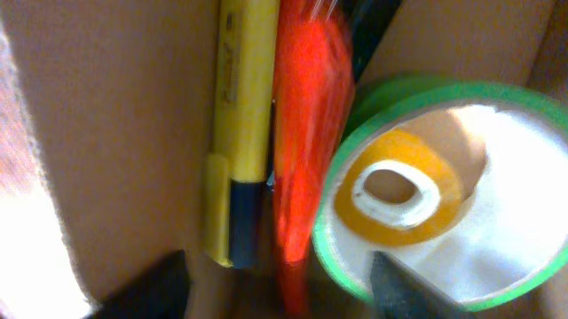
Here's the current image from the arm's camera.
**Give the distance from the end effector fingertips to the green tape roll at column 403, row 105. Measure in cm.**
6.4 centimeters.

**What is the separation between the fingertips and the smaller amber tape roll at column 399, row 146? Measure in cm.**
7.3 centimeters.

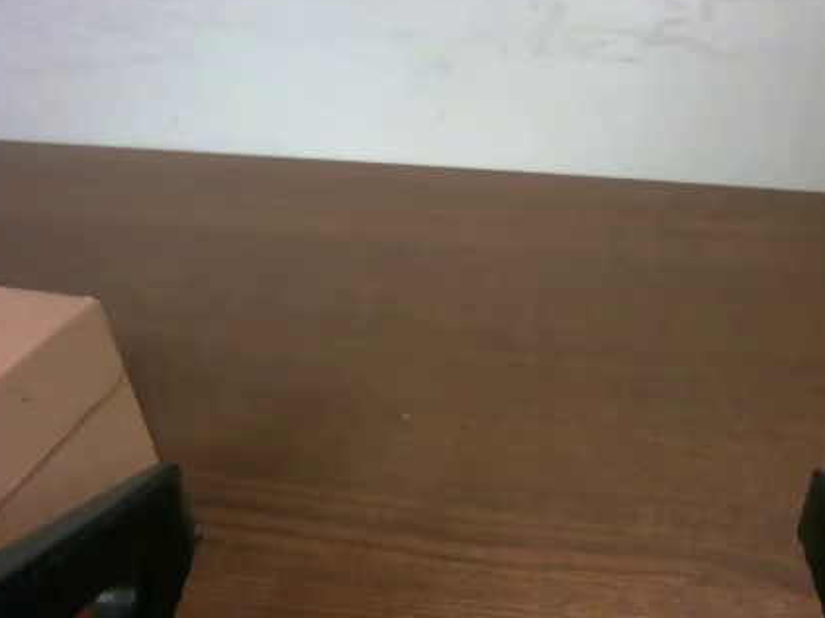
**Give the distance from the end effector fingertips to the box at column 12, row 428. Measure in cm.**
20.3 centimeters.

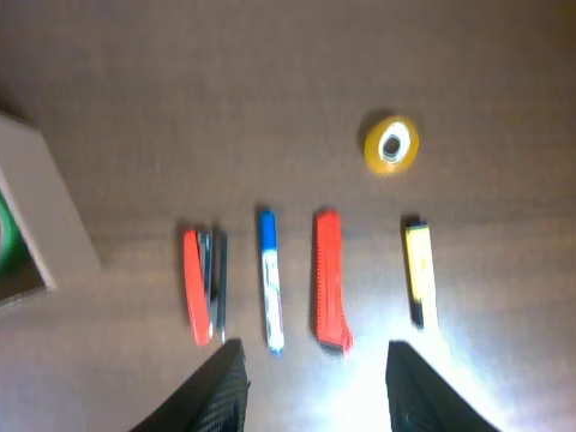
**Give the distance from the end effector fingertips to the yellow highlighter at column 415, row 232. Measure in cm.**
33.8 centimeters.

